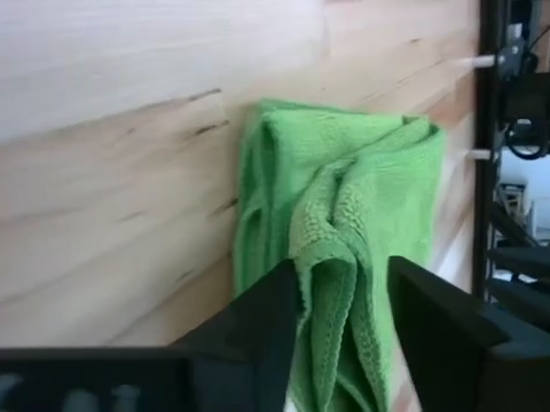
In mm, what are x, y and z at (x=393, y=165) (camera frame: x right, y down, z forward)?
(53, -18, 161)

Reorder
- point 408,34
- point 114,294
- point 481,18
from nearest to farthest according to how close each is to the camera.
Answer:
1. point 114,294
2. point 408,34
3. point 481,18

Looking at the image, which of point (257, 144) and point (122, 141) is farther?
point (257, 144)

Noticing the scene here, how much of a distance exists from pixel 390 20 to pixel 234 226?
0.16 metres

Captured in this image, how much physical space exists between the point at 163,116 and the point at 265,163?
3.5cm

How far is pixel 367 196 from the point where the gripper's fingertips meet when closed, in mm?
39

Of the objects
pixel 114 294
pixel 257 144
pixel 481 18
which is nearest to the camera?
pixel 114 294

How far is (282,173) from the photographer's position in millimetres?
123

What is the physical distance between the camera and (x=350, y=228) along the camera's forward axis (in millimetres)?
118

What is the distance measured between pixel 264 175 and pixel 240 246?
0.03 metres

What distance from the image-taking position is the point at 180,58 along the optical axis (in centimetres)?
10.7

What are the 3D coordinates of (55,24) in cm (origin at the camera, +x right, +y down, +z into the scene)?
(-4.6, -3.9, 8.3)

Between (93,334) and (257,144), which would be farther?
(257,144)

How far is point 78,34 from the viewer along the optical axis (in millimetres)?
86

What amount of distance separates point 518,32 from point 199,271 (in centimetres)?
51.6

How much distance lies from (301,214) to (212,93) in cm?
4.6

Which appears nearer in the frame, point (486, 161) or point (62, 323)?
point (62, 323)

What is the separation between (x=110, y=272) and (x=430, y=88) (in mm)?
264

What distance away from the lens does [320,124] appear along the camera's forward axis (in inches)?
5.43

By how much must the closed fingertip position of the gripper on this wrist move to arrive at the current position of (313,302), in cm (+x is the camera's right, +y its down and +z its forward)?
(-0.7, 1.1, 1.0)

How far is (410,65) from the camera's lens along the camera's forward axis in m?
0.24

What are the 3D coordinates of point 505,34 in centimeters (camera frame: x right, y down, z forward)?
(26.6, -19.8, 40.4)

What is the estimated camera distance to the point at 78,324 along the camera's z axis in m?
0.09

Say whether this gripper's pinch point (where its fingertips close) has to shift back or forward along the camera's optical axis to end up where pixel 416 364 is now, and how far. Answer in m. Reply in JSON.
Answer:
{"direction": "back", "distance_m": 0.026}

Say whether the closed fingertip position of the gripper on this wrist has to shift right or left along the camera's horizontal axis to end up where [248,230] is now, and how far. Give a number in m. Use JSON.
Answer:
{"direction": "left", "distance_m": 0.028}

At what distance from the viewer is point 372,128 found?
0.556ft

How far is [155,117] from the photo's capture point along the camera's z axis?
0.337 feet
